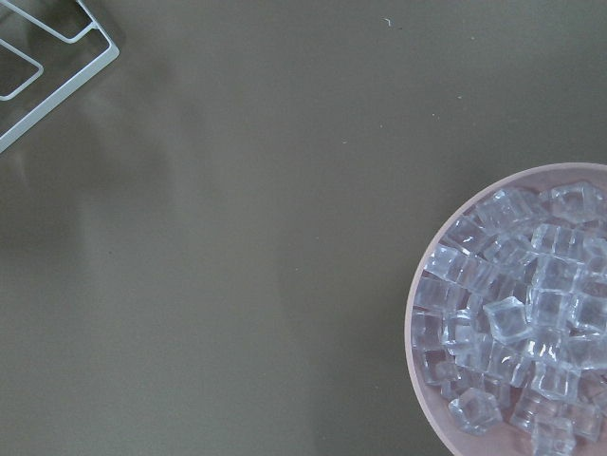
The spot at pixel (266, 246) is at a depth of 359 mm.
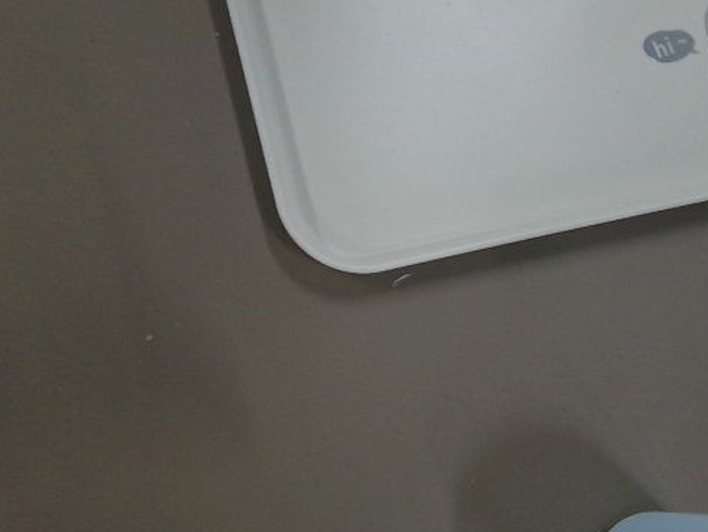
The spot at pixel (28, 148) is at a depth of 280 mm.
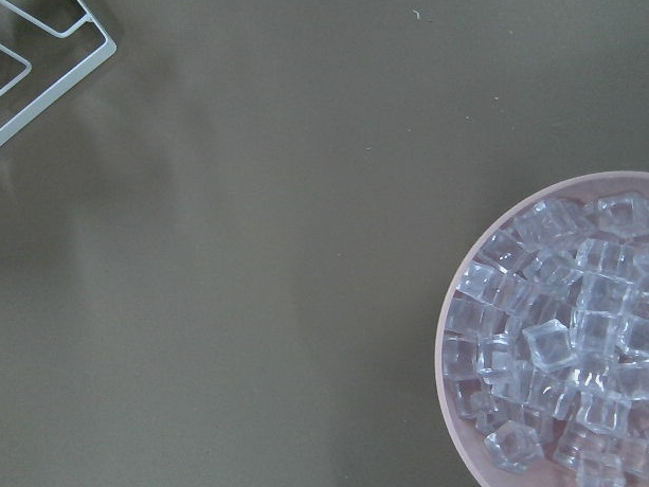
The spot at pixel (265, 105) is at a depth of 364 mm.
